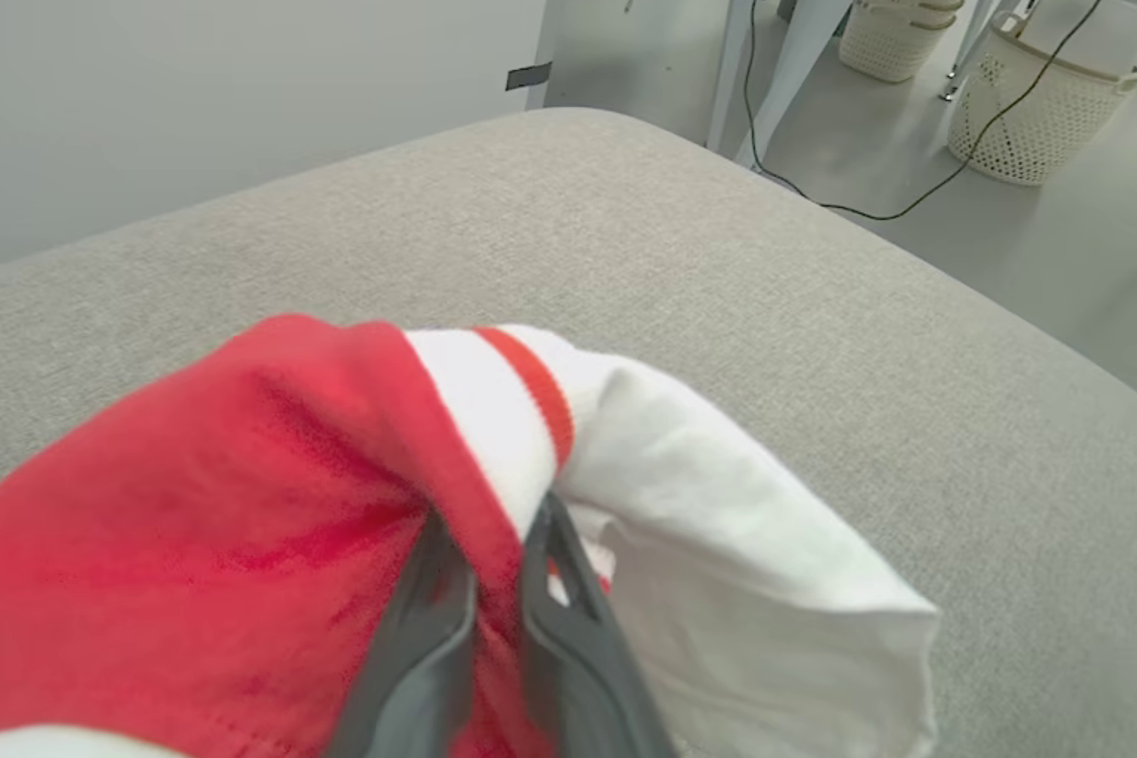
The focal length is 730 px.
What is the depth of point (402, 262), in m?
0.34
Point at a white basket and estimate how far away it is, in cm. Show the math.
Location: (1036, 138)
Endpoints: (963, 78), (1093, 136)
Size in the image = sqrt((1093 - 963)^2 + (136 - 78)^2) = 142 px
True size ≈ 33.7 cm
Distance from the camera = focal length * true size / size in the image = 730 * 33.7 / 142 = 173.2 cm
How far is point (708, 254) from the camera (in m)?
0.39
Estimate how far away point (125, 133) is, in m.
0.51
